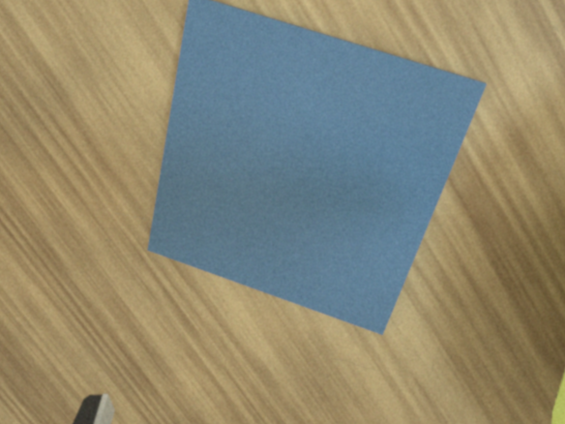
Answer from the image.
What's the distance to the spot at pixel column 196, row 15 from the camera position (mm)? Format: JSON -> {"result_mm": 182}
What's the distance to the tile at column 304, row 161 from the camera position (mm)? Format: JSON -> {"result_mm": 191}
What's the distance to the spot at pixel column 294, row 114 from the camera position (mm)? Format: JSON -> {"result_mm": 186}
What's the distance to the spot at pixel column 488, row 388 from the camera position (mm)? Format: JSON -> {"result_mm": 211}
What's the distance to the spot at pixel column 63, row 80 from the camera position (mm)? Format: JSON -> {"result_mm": 207}
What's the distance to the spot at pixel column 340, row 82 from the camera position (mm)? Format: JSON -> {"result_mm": 178}
